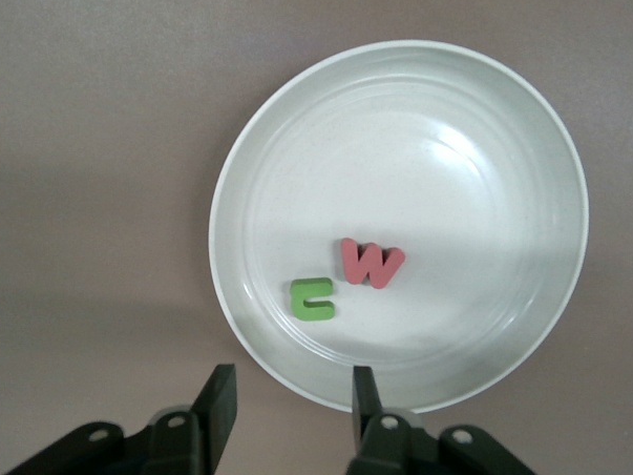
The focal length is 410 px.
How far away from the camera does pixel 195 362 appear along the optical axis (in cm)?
24.5

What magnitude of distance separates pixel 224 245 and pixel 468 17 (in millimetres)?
173

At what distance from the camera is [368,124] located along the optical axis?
0.690ft

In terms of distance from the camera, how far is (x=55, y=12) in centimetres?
20.0

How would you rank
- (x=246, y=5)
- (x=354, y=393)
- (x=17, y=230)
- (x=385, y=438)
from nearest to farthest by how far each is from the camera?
(x=385, y=438), (x=354, y=393), (x=246, y=5), (x=17, y=230)

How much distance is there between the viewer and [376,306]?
0.236m

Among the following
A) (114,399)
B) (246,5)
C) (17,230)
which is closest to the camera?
(246,5)

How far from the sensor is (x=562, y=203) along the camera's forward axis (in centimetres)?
21.4

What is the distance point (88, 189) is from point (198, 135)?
6.7 centimetres

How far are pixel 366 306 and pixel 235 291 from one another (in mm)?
75

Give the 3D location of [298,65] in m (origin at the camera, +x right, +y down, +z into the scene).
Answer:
(-0.009, -0.089, 0.210)

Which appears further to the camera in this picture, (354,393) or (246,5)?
(246,5)

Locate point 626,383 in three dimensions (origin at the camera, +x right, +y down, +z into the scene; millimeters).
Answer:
(203, 95, 259)

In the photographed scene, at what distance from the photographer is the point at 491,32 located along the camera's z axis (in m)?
0.210

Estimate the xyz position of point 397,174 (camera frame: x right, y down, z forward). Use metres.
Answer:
(0.043, -0.033, 0.218)

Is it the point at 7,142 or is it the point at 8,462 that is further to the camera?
the point at 8,462

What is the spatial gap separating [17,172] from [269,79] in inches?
5.61

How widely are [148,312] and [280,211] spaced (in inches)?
3.90

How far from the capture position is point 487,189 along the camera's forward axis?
22.0cm

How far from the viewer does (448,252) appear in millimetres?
229

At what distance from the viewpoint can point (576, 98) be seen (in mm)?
219

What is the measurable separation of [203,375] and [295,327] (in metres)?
0.066

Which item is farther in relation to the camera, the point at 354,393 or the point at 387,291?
the point at 387,291
